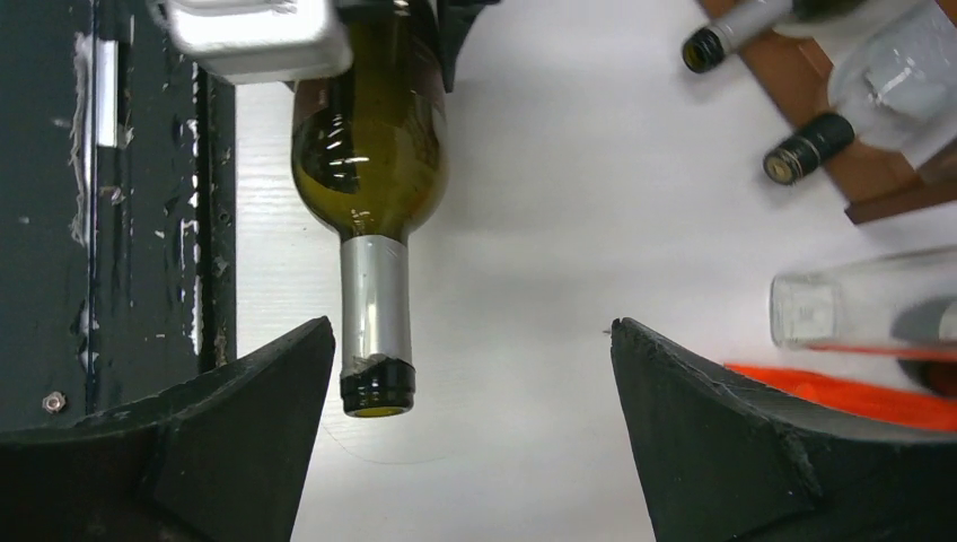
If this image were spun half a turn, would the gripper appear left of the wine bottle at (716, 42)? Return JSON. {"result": "no"}
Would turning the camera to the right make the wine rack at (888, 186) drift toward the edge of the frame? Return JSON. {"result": "no"}
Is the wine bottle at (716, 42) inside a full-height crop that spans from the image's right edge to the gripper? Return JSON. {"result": "yes"}
